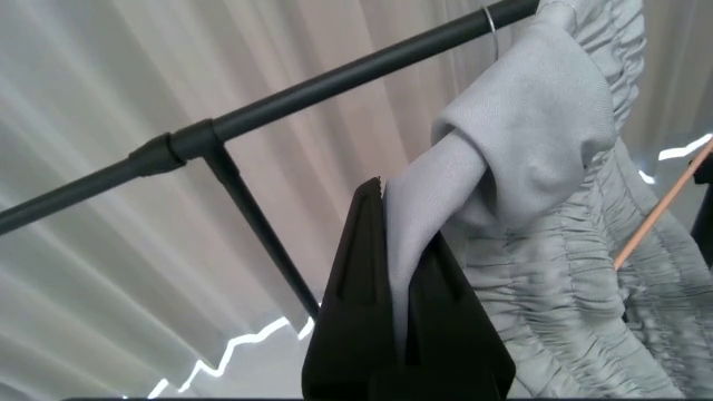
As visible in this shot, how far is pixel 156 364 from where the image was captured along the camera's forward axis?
1434 millimetres

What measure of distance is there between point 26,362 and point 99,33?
3.881ft

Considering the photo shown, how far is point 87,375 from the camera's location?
1357 millimetres

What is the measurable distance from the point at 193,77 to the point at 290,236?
24.81 inches

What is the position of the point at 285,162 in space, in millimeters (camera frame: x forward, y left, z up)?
(1168, 223, 126)

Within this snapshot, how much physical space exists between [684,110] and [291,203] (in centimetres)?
155.5

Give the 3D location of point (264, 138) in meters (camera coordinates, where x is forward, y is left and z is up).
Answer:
(1.101, 0.274, 0.191)

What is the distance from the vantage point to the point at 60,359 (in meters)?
1.285

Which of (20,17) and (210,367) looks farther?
(210,367)

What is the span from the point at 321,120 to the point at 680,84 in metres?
1.317

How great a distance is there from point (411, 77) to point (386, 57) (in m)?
0.755

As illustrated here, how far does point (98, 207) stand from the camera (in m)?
1.082

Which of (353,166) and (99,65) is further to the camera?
(353,166)

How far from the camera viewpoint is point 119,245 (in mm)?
1174

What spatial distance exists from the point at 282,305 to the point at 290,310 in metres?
0.044

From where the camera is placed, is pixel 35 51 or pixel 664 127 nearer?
pixel 35 51

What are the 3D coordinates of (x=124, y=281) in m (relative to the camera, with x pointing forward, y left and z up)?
(1.221, 0.786, -0.273)

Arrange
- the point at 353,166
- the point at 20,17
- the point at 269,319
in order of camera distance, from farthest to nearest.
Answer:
the point at 269,319 → the point at 353,166 → the point at 20,17

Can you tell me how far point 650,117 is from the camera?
1.377 m

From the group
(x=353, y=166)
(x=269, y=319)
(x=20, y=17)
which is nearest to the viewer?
(x=20, y=17)

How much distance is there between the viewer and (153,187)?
1073mm

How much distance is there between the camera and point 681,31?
1.176 meters

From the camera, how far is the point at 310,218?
131.7cm
